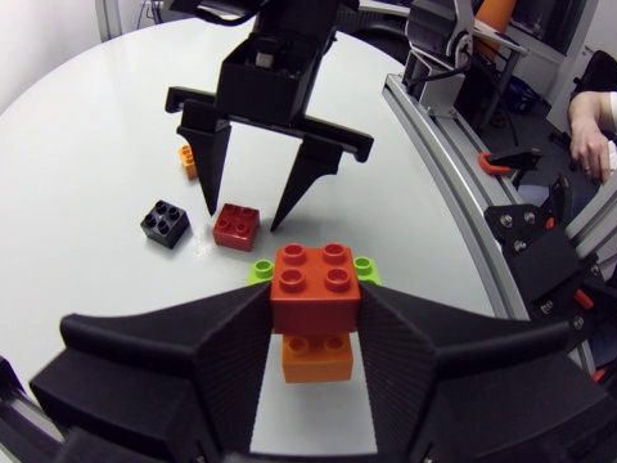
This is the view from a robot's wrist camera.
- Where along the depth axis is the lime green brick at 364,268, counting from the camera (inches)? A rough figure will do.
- 5in
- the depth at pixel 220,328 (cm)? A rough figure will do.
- 5cm
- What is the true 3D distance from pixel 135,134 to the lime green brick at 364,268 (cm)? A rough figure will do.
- 34cm
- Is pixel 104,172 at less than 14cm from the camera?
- no
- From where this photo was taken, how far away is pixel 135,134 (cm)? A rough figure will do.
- 32cm
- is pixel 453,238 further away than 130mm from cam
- yes
